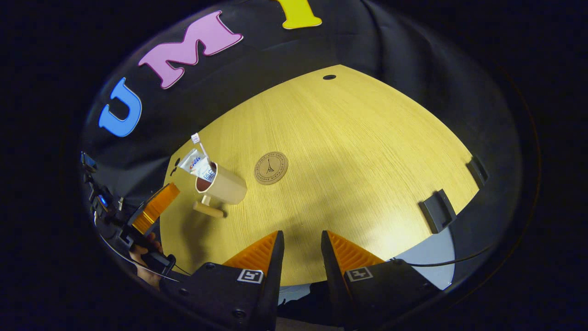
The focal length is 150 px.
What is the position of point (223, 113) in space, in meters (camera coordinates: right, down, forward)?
(-0.366, -0.326, 0.640)

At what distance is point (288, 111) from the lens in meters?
0.46

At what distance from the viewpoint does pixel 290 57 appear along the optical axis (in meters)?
0.46

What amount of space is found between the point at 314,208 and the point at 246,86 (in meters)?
0.65

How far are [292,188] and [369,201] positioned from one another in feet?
0.52

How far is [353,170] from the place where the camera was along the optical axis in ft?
0.91

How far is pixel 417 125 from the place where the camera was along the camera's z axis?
254 millimetres

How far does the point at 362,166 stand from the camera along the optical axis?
0.27m

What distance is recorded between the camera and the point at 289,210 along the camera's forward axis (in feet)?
0.94

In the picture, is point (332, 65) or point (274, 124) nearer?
point (274, 124)

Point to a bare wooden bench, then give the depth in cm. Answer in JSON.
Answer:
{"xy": [349, 151], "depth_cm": 30.1}

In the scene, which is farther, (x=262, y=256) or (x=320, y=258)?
(x=320, y=258)

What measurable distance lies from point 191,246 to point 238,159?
0.37 metres

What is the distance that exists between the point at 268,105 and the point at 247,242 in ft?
1.71

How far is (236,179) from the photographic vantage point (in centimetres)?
32.7

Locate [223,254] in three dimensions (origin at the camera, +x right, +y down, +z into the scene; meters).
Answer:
(-0.179, 0.241, 0.279)

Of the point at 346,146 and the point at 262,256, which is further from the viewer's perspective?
the point at 346,146

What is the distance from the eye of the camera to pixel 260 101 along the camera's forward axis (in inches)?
22.21
